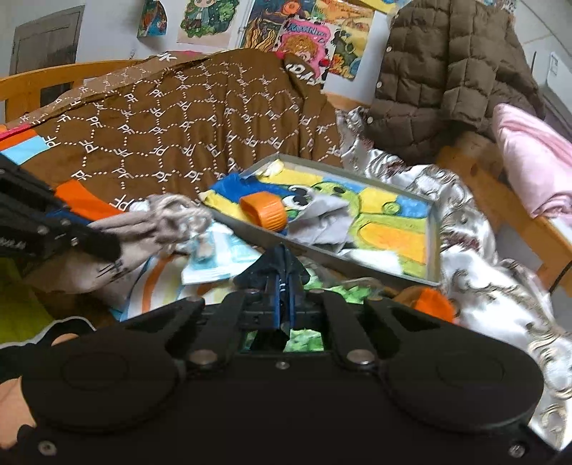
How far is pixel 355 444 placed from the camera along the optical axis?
0.04m

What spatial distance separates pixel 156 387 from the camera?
1.71 inches

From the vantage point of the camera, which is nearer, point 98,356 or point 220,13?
point 98,356

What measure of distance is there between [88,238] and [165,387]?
179 mm

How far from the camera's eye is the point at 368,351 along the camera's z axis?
0.199 ft

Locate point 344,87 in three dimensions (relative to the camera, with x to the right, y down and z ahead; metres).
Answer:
(0.245, -0.665, 1.054)

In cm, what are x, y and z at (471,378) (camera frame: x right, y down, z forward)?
(4.1, 3.3, 4.3)

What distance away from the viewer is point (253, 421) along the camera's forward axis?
4.0 centimetres

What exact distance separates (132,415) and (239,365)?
0.03 m

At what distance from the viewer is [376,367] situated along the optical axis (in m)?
0.06

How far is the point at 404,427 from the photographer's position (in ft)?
0.12

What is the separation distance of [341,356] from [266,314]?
0.04 metres

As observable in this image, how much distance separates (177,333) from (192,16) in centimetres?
138.4

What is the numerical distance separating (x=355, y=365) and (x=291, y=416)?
0.069 feet

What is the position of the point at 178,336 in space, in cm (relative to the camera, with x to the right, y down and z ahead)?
(-3.2, 2.9, 6.8)

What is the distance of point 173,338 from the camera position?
64 mm

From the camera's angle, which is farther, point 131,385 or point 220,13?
point 220,13

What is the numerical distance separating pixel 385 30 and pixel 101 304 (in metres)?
1.39

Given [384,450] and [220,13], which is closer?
[384,450]

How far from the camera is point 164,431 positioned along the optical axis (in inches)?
1.37

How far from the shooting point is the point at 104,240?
17.4 cm
